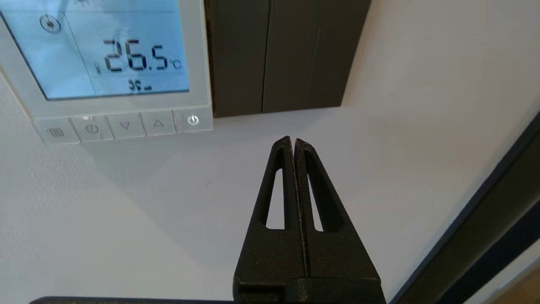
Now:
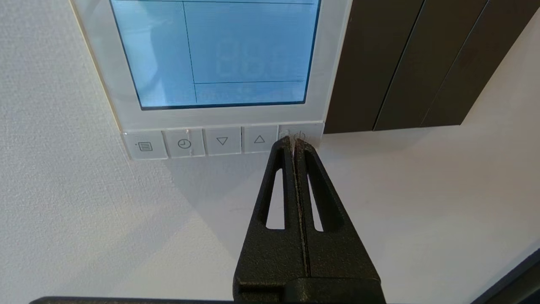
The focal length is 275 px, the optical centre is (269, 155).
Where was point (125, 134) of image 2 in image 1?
[36, 122]
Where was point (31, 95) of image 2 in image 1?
out of view
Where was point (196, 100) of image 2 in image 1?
[95, 91]
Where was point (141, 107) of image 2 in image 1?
[46, 98]
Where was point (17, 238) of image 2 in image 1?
out of view
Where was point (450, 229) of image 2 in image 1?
[371, 202]
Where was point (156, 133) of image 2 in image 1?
[64, 120]
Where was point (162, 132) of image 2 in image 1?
[69, 119]
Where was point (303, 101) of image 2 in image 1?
[187, 90]
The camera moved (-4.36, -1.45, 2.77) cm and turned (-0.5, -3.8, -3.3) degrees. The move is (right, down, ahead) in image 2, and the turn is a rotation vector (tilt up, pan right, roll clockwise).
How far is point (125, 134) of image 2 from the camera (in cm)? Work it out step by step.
In image 1: (36, 122)
Lens distortion: small
Without the rotation = (36, 122) rotated by (0.5, 3.8, 3.3) degrees = (68, 109)
Disparity in x = 68 - 125 = -57 px
Pixels from centre = 68 - 269 = -201 px
Depth = (focal length × move right - pixels from centre × move ahead) / disparity = (275 × (-4.36) - (-201) × 2.77) / (-57) = (-1199 - (-556.77)) / (-57) = -642.23 / (-57) = 11.3 cm
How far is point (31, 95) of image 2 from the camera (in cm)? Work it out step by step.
In image 1: out of view, so can't triangulate
Depth ≈ 10.7 cm
